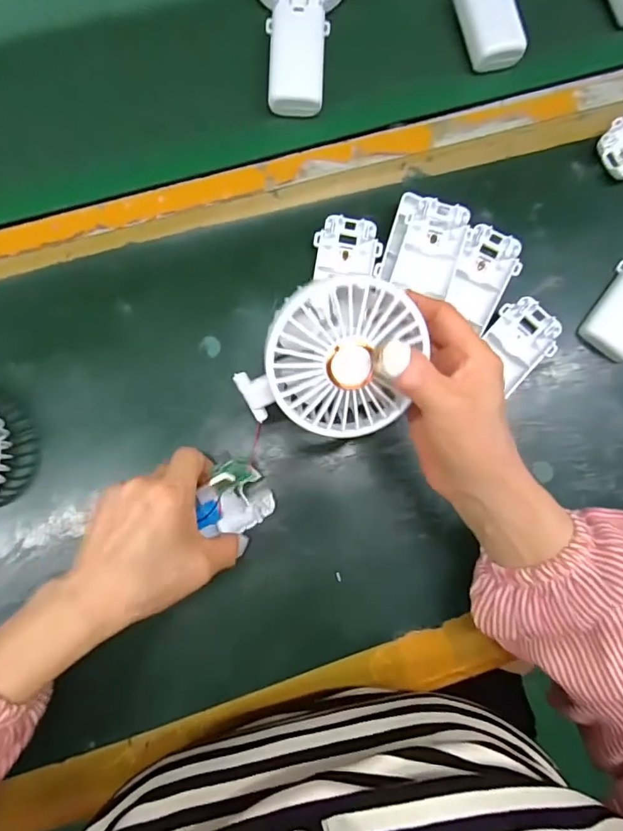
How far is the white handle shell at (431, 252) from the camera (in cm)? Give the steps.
Endpoints: (436, 198), (405, 288)
Real size ≈ 7.5 cm
Apparent size = √((436 - 405)² + (288 - 198)²) = 95 px
Focal length ≈ 470 px
Distance = focal length × real size / apparent size = 470 × 7.5 / 95 = 37.1 cm
